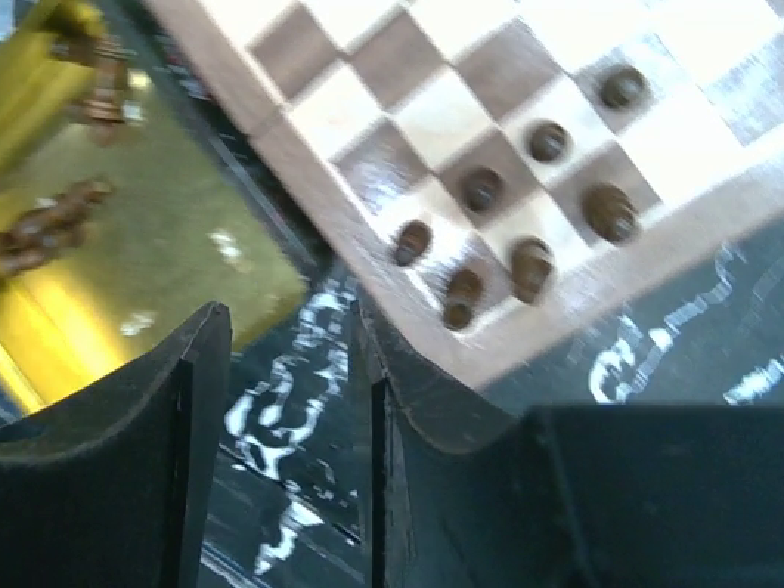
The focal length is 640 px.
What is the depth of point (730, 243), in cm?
23.0
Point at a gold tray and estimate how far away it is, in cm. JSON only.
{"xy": [180, 248], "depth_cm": 32.2}
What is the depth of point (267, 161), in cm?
27.4
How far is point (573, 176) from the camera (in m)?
0.24
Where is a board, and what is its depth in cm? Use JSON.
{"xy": [693, 19], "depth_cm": 21.6}
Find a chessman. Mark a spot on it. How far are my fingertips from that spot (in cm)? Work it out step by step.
Where the fingertips would meet: at (284, 316), depth ≈ 14.9 cm
Chessman: at (45, 232), depth ≈ 33.0 cm
Forward = object depth − fingertip depth = 33.0 − 14.9 = 18.1 cm
Right of the fingertips ≈ -13.4 cm
Down from the fingertips ≈ -2.1 cm
Total distance = √(forward² + right² + down²) = √(18.1² + (-13.4)² + (-2.1)²) = 22.6 cm
